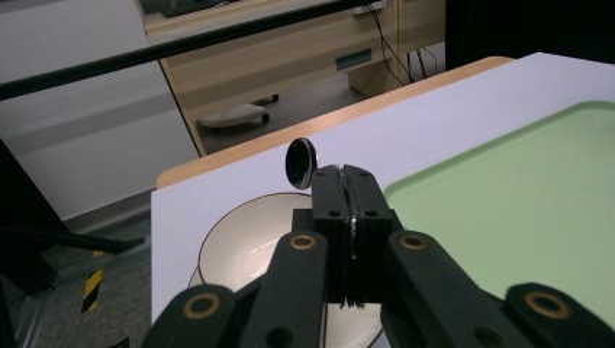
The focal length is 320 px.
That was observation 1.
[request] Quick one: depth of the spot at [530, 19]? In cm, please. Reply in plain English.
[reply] Roughly 112.8 cm.
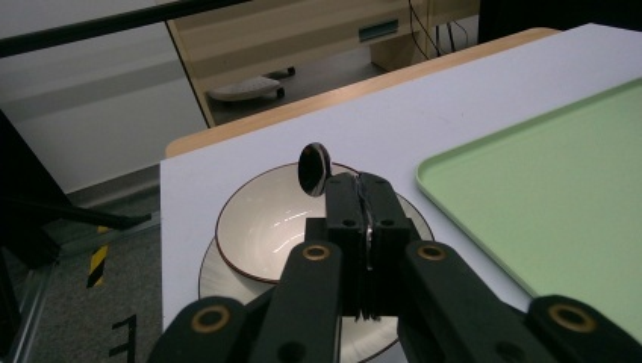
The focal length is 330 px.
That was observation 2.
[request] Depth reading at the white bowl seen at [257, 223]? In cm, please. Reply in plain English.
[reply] 25.6 cm from the camera.
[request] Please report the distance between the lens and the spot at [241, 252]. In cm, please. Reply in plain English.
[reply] I'd estimate 23.2 cm.
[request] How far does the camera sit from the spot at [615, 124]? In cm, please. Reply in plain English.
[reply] Maybe 36.5 cm.
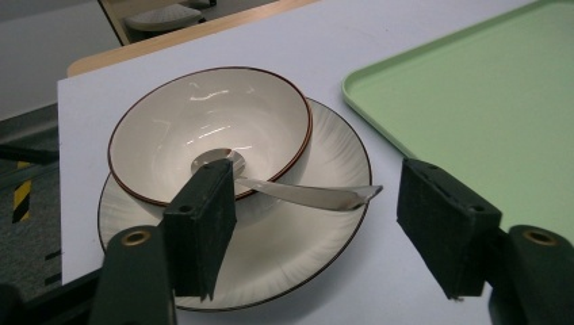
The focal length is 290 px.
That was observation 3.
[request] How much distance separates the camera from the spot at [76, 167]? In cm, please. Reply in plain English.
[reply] 25.2 cm.
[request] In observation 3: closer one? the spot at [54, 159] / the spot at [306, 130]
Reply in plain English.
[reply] That's the spot at [306, 130].
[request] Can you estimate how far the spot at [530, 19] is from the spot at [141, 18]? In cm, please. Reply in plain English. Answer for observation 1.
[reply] ~142.7 cm
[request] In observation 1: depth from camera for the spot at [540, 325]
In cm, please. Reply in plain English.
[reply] 5.1 cm, roughly.
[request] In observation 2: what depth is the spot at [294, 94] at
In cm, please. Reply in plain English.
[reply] Close to 190.4 cm.
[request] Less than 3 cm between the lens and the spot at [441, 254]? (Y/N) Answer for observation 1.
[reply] N
